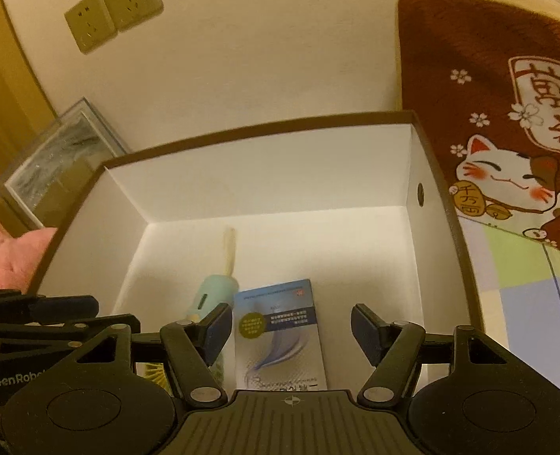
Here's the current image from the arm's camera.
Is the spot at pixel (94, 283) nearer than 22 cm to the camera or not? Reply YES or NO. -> NO
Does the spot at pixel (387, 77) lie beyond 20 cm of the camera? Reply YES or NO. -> YES
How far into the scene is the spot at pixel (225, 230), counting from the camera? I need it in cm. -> 33.9
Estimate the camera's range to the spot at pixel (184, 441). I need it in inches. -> 1.6
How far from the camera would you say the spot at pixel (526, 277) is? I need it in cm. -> 21.0
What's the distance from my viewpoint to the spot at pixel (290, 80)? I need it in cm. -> 38.2
